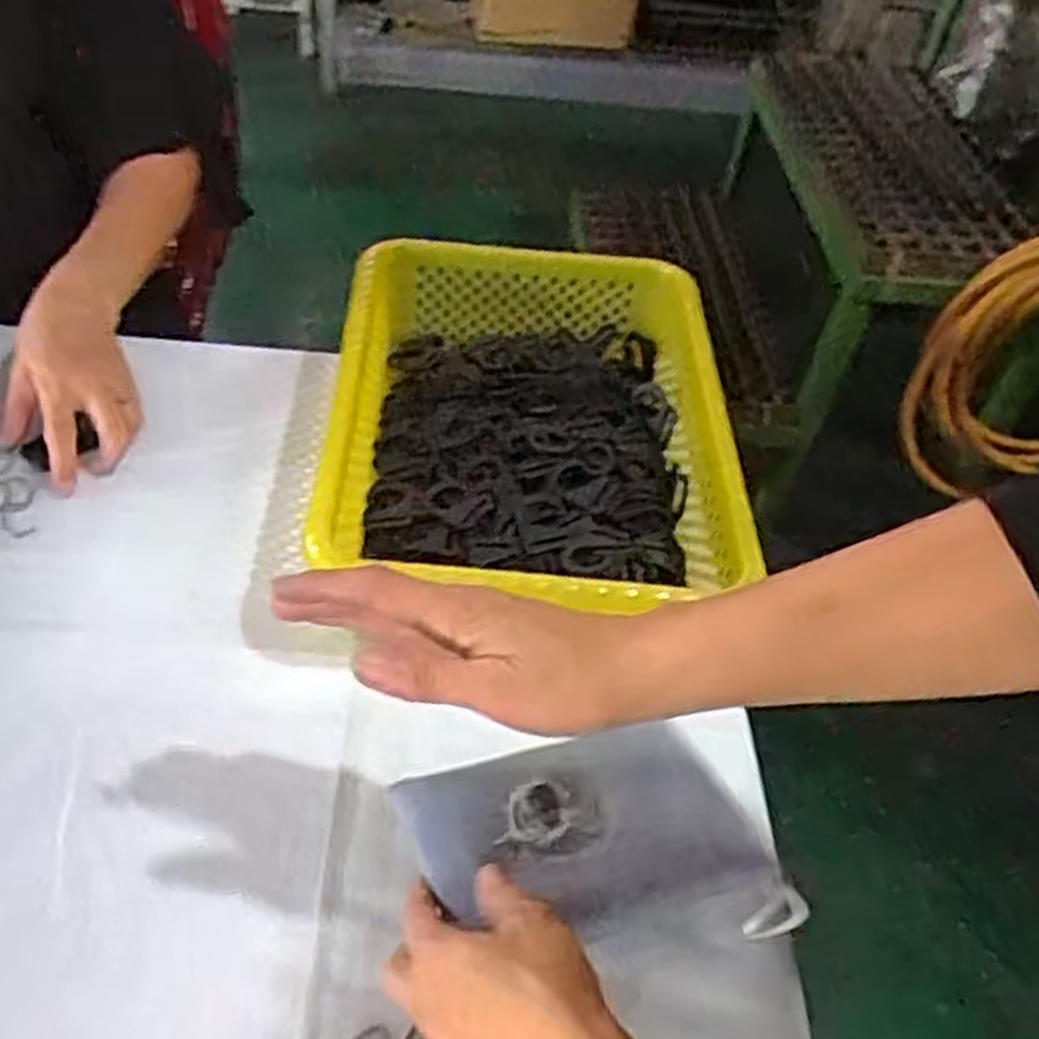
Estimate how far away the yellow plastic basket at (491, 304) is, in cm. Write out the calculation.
Endpoints: (301, 531), (758, 531)
Real span ≈ 31.6 cm
Span in the image = 758 - 301 = 457 px
Focal length ≈ 990 px
Distance from the camera = focal length * real span / span in the image = 990 * 31.6 / 457 = 68.5 cm
